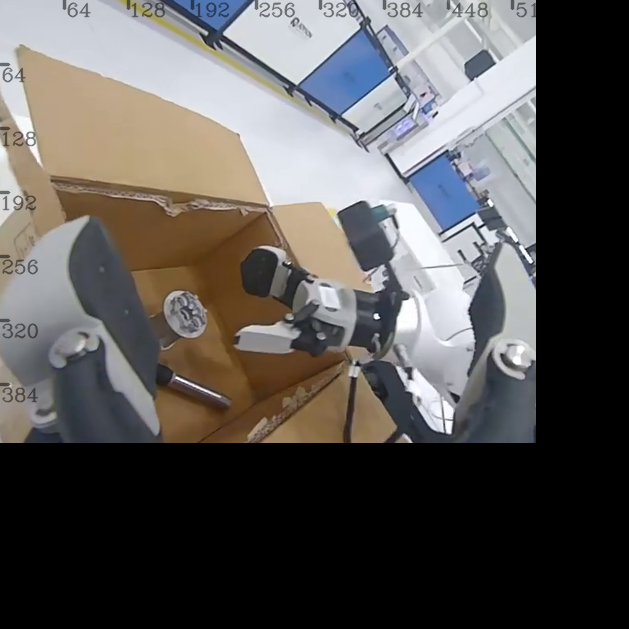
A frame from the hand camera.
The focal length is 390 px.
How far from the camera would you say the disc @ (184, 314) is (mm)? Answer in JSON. {"answer_mm": 445}
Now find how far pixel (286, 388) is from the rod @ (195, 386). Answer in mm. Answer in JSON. {"answer_mm": 123}
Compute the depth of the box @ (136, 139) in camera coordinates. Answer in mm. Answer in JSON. {"answer_mm": 381}
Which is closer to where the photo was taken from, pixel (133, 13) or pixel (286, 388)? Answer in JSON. {"answer": "pixel (286, 388)"}
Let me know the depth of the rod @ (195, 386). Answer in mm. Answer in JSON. {"answer_mm": 456}
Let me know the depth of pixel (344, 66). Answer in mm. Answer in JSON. {"answer_mm": 4320}
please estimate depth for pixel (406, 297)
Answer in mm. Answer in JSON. {"answer_mm": 371}
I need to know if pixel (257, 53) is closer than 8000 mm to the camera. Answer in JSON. {"answer": true}
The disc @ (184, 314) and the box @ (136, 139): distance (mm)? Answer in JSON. {"answer_mm": 196}
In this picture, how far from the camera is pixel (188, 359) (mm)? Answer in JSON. {"answer_mm": 492}
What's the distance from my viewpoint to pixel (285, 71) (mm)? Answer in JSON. {"answer_mm": 3983}
